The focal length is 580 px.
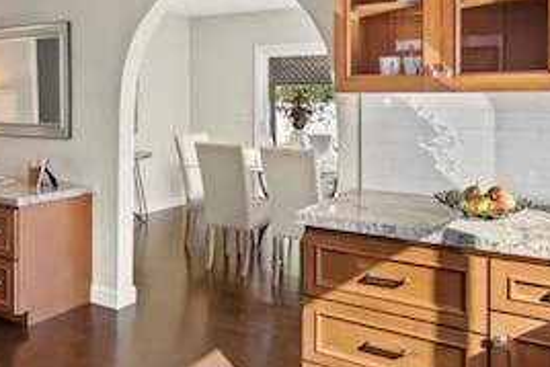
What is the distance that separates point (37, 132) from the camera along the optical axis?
13.2 ft

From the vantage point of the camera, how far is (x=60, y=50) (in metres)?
3.81

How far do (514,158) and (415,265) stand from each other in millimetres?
720

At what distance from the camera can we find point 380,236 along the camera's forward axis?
202 cm

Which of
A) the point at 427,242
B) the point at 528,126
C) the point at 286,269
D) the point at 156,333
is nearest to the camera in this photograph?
the point at 427,242

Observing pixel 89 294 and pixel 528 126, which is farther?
pixel 89 294

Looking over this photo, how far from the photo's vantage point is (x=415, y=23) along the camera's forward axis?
2.22 m

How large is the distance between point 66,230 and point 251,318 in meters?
1.27

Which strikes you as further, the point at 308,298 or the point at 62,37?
the point at 62,37

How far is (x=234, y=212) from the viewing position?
4518 mm

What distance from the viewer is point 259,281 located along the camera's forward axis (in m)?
4.37

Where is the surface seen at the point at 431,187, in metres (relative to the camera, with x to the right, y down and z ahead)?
(0.67, 0.01, 2.52)

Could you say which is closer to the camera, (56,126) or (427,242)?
(427,242)

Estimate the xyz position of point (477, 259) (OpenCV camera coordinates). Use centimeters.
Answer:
(62, 22, 185)

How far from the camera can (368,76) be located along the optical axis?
91.5 inches

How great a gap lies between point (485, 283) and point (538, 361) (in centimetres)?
25

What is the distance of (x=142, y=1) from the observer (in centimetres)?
343

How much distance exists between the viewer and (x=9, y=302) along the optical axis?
3470 millimetres

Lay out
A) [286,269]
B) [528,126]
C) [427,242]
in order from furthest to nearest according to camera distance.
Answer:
[286,269], [528,126], [427,242]

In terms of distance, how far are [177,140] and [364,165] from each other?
3356 mm

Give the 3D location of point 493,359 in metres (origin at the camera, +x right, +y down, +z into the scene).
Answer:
(0.66, 0.52, 1.87)

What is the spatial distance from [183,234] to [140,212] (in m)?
1.01

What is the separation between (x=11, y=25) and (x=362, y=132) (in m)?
2.87
